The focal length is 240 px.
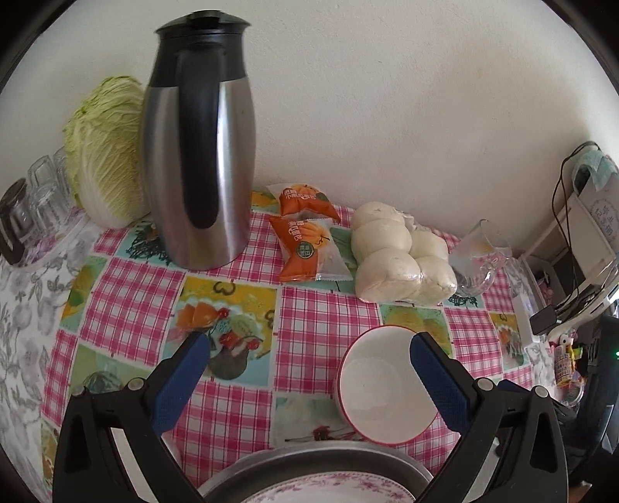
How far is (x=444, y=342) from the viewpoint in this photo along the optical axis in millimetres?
281

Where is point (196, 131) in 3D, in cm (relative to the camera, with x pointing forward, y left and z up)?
(10.7, 6.3, 7.6)

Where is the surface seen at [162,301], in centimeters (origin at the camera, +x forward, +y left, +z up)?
(23.4, 16.8, -4.1)

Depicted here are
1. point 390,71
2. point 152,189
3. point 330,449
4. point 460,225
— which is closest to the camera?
point 330,449

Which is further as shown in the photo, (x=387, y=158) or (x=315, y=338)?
(x=387, y=158)

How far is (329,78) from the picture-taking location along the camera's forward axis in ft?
0.84

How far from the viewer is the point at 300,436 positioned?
7.42 inches

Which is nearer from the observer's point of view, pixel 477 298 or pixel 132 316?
pixel 132 316

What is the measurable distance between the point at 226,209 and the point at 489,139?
0.46m

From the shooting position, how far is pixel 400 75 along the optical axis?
0.791 ft

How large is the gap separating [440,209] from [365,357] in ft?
1.21

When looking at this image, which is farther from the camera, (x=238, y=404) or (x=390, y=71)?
(x=390, y=71)

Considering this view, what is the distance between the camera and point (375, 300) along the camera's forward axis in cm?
28.3

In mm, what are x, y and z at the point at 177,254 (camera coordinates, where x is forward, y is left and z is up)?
(254, 157, 13)

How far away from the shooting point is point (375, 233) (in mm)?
282

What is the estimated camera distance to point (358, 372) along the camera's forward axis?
235 millimetres

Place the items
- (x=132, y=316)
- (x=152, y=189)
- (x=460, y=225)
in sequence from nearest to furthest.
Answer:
(x=152, y=189), (x=132, y=316), (x=460, y=225)

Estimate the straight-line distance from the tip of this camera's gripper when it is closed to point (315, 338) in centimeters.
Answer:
13.1

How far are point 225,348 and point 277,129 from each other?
316 mm

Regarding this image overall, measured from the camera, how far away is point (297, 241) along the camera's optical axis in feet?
0.90

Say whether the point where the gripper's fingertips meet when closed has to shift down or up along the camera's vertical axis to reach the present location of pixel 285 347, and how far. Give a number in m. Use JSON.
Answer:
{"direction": "down", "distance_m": 0.051}

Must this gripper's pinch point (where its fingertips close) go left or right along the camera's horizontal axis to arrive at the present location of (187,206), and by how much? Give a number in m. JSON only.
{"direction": "left", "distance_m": 0.084}

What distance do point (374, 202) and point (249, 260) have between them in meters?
0.19

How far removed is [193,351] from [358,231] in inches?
10.13

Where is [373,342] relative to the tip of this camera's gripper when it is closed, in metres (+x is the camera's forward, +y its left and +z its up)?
(0.091, -0.065, -0.041)

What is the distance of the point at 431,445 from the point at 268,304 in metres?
0.27

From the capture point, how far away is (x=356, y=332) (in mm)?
267
